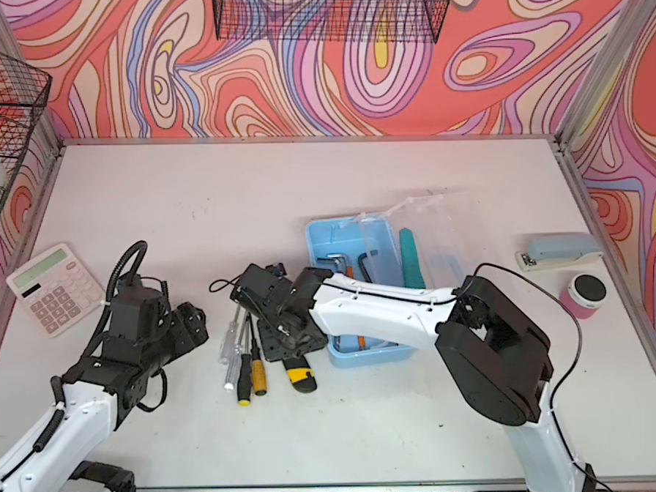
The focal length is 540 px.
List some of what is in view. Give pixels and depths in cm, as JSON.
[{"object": "grey stapler", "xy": [545, 248], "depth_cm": 98.6}, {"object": "white pink calculator", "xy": [59, 291], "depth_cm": 95.8}]
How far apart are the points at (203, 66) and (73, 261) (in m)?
0.470
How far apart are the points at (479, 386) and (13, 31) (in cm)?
102.4
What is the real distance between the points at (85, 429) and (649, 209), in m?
1.009
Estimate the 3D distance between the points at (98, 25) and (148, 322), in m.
0.649
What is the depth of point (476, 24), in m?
1.060
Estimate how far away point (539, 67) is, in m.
1.156
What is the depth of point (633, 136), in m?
1.039
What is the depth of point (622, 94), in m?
1.079
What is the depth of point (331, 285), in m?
0.658
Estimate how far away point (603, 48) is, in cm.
109.7
